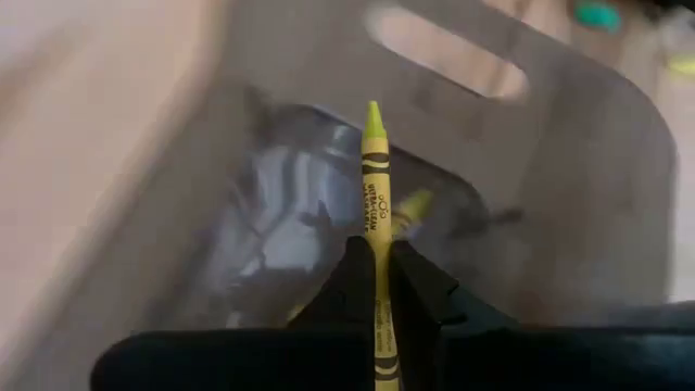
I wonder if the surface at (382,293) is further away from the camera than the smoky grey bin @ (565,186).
no
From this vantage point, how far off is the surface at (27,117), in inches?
Around 5.7 inches.
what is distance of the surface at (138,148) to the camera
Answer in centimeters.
The depth is 15.2 centimeters.
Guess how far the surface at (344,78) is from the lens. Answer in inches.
Somewhere near 7.2 inches.
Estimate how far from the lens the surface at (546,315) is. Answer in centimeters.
The surface at (546,315) sits about 16.8 centimeters away.
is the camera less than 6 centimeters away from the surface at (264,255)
no
